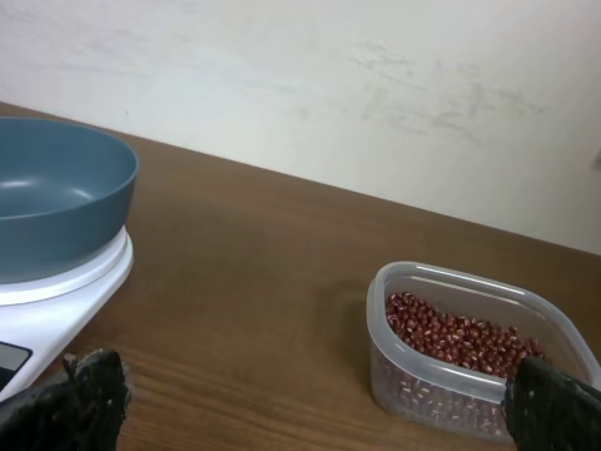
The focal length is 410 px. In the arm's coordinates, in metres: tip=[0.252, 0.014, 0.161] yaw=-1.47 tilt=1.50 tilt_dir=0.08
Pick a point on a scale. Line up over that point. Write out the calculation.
Scale: pixel (1, 327)
Going straight down, the gripper lands: below the picture
Offset right in the picture ≈ -0.180 m
Offset up in the picture ≈ 0.129 m
Picture right, in the arm's axes = (cos(yaw), sin(yaw)) = (cos(-1.47), sin(-1.47)) = (0.101, -0.995)
Picture up, in the arm's axes = (-sin(yaw), cos(yaw)) = (0.995, 0.101)
Move = offset right × picture right + offset up × picture up = -0.180 × (0.101, -0.995) + 0.129 × (0.995, 0.101) = (0.110, 0.192) m
Goal = tip + move = (0.252, 0.014) + (0.110, 0.192) = (0.362, 0.206) m
Distance to move = √(0.110² + 0.192²) = 0.221 m
Lined up before the move (within 0.02 m)? 0.221 ≥ 0.02, so no
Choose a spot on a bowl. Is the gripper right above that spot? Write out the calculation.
Bowl: pixel (31, 177)
Going straight down, the gripper lands: below the picture
Offset right in the picture ≈ -0.238 m
Offset up in the picture ≈ 0.261 m
Picture right, in the arm's axes = (cos(yaw), sin(yaw)) = (cos(-1.47), sin(-1.47)) = (0.101, -0.995)
Picture up, in the arm's axes = (-sin(yaw), cos(yaw)) = (0.995, 0.101)
Move = offset right × picture right + offset up × picture up = -0.238 × (0.101, -0.995) + 0.261 × (0.995, 0.101) = (0.236, 0.263) m
Goal = tip + move = (0.252, 0.014) + (0.236, 0.263) = (0.488, 0.277) m
Distance to move = √(0.236² + 0.263²) = 0.353 m
Lined up (within 0.02 m)? 0.353 ≥ 0.02, so no
